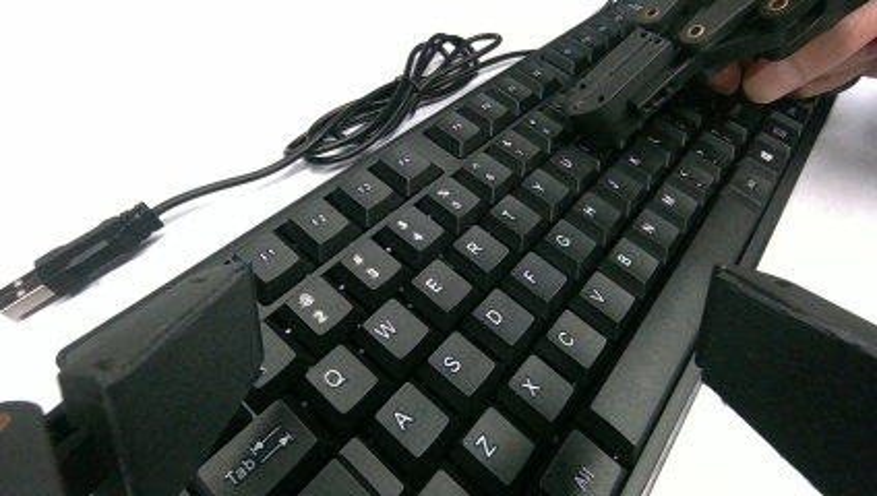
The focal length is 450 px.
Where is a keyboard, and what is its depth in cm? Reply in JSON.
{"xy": [482, 273], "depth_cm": 13.5}
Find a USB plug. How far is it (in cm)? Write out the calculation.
Location: (75, 263)
Edges: (68, 244), (88, 280)
Apparent size = sqrt((88 - 68)**2 + (280 - 244)**2) = 41 px
Physical size ~ 1.3 cm
Distance from the camera = focal length * physical size / apparent size = 450 * 1.3 / 41 = 14.3 cm
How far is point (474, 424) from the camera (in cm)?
10.9
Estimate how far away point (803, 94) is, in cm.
20.8
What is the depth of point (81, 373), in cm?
5.2
